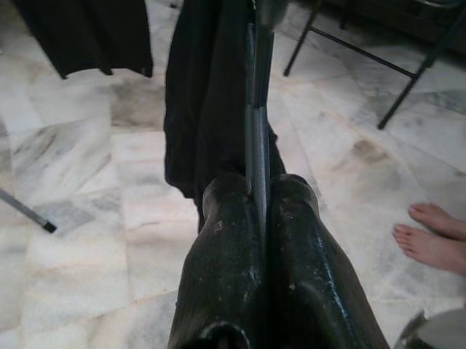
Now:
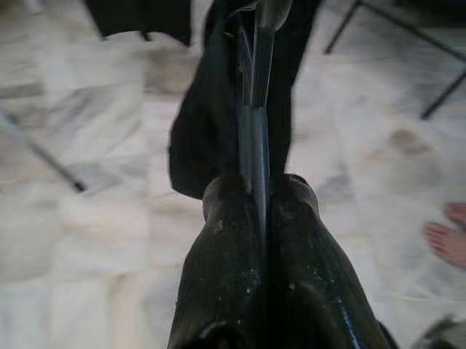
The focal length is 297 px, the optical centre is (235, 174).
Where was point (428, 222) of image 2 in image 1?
[396, 225]
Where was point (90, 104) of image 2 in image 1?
[56, 142]
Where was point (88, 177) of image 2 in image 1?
[58, 216]
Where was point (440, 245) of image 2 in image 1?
[409, 246]
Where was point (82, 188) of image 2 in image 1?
[52, 229]
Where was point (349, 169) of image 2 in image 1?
[318, 182]
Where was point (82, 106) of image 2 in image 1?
[48, 144]
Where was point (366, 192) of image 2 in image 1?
[336, 202]
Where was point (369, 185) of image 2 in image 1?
[338, 195]
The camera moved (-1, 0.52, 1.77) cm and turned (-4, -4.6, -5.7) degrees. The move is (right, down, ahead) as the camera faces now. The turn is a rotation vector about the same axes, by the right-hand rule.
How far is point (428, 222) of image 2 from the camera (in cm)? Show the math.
Same point in image 1: (396, 225)
Lens distortion: small
Corrected for the turn = (396, 225) rotated by (4, 4.6, 5.7) degrees = (421, 223)
Shift in x = 421 − 428 = -7 px, too small to triangulate
Depth ≈ 84.6 cm
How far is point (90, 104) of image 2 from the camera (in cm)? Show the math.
Same point in image 1: (56, 142)
Lens distortion: small
Corrected for the turn = (56, 142) rotated by (4, 4.6, 5.7) degrees = (90, 107)
Shift in y = 107 − 104 = 3 px, too small to triangulate
Depth ≈ 102.7 cm
